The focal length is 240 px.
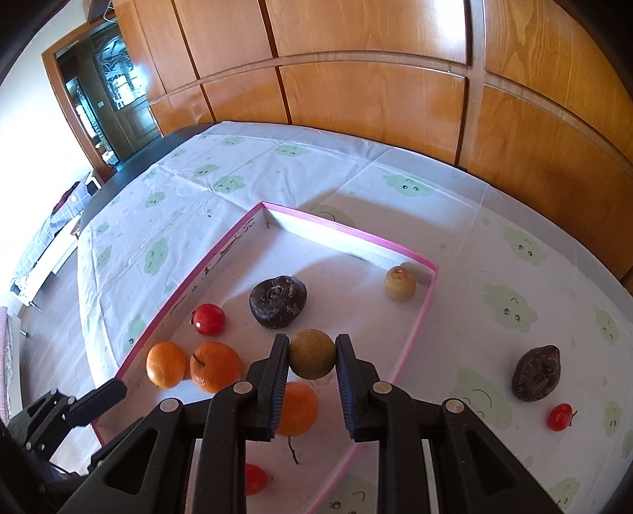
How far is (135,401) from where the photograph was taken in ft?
0.492

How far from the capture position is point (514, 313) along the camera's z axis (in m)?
0.167

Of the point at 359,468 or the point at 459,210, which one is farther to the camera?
the point at 459,210

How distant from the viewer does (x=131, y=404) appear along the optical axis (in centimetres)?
14.7

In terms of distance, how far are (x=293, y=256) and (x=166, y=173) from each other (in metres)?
0.435

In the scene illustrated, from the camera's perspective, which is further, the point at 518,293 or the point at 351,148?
the point at 351,148

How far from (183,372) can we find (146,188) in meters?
0.469

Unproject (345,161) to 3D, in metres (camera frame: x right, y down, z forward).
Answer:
(0.043, -0.142, 0.338)

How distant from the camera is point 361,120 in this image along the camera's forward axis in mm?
389

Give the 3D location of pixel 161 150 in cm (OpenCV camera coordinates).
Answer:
(-49.3, -35.6, 61.3)

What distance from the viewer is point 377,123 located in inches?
14.63

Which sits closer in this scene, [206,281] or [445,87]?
[206,281]

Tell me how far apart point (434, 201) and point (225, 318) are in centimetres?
26.0

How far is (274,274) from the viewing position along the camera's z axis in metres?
0.222

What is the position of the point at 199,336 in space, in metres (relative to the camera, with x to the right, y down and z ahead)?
(-0.104, 0.069, 0.189)

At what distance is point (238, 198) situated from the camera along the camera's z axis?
0.313 metres

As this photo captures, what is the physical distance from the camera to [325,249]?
23.3 cm

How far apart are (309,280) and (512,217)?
0.272m

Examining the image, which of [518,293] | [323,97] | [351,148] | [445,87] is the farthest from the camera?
[323,97]

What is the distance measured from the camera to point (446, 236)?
23.0 cm

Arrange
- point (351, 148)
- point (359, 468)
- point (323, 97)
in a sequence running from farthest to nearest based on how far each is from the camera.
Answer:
point (323, 97) → point (351, 148) → point (359, 468)

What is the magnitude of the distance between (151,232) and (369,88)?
1.379 ft

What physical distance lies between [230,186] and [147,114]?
14.304 ft
